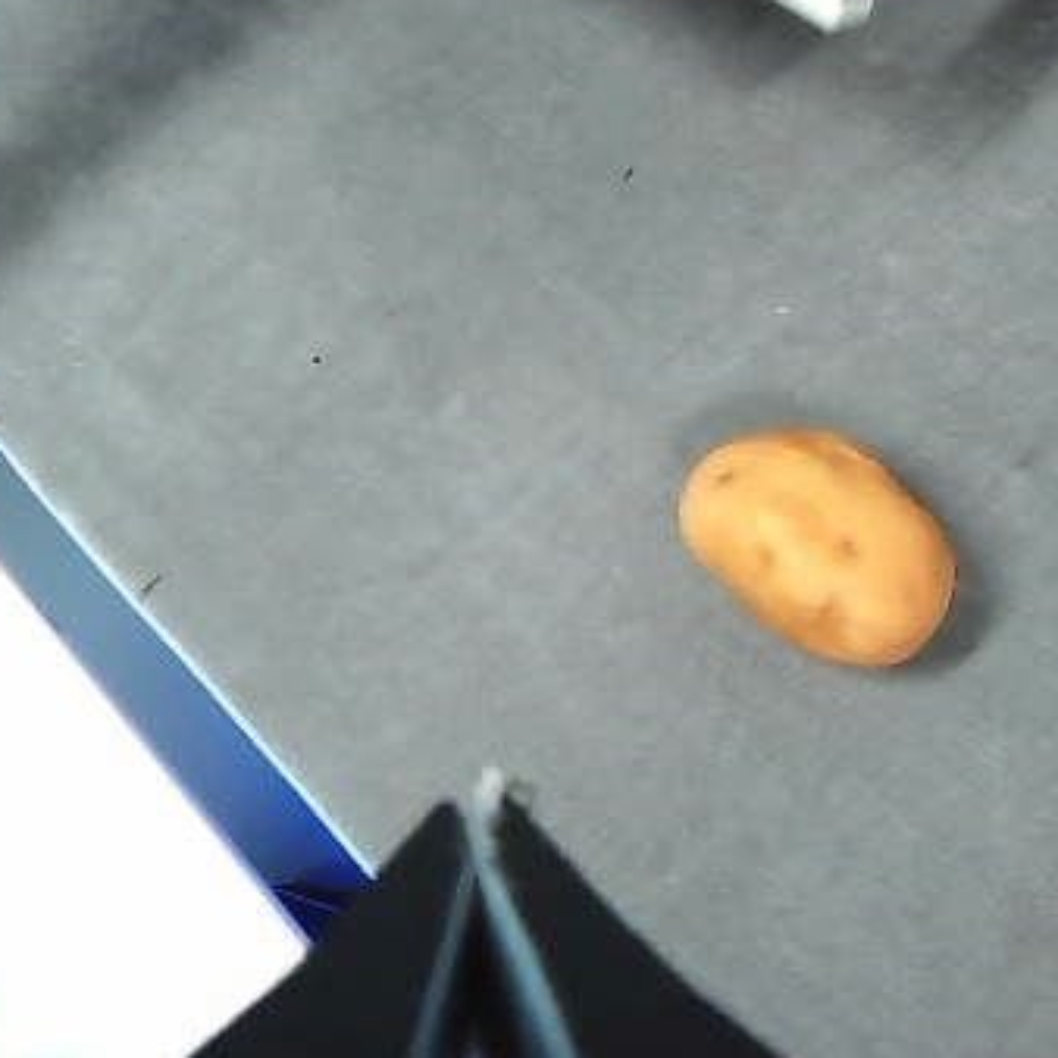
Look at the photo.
[request] I need the width of the potato. (in cm) Tell me briefly.
[reply] The width of the potato is 6.0 cm.
